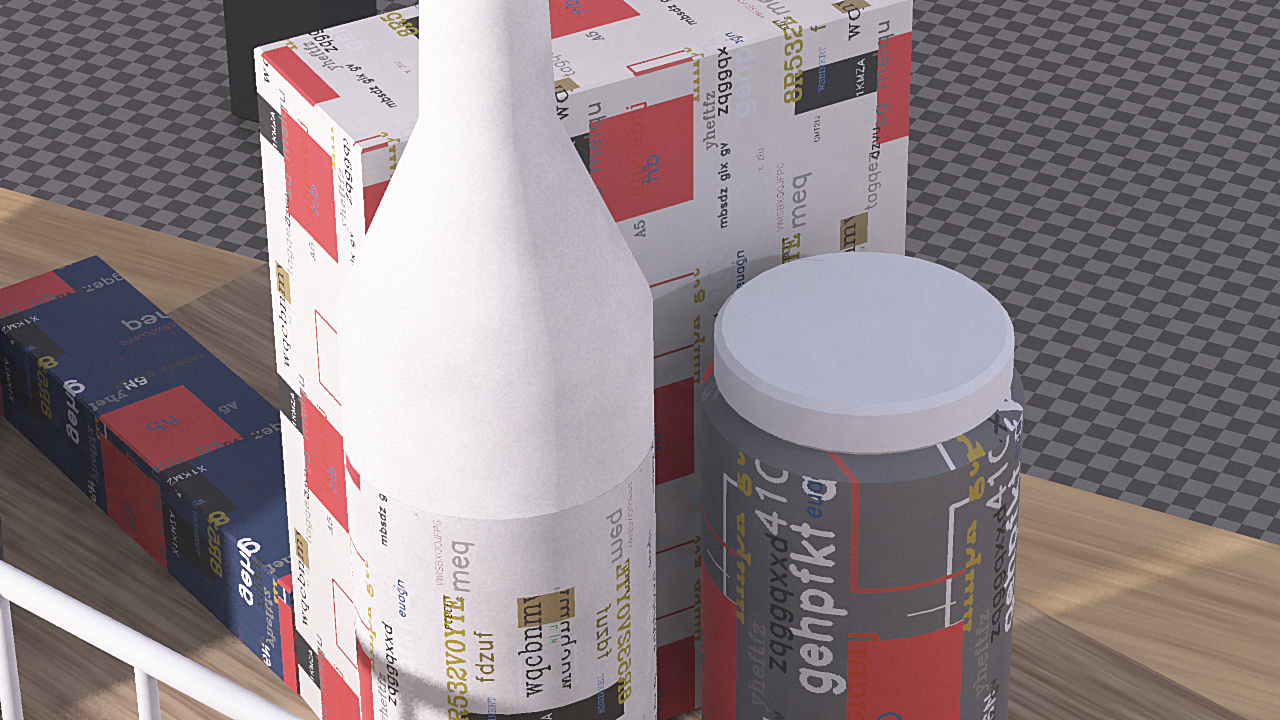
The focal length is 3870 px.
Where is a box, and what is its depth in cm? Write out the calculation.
Location: (157, 443)
Edge pixels: (119, 524), (249, 386)
Size in pixels = √((249 − 119)² + (524 − 386)²) = 190 px
Real size ≈ 5.7 cm
Depth = focal length × real size / size in pixels = 3870 × 5.7 / 190 = 116.1 cm
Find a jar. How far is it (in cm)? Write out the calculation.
Location: (859, 495)
Edge pixels: (701, 486), (1019, 486)
Size in pixels = 1019 − 701 = 318 px
Real size ≈ 8.1 cm
Depth = focal length × real size / size in pixels = 3870 × 8.1 / 318 = 98.6 cm
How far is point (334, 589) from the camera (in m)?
1.05
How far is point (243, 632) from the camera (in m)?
1.12
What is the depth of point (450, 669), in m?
0.94
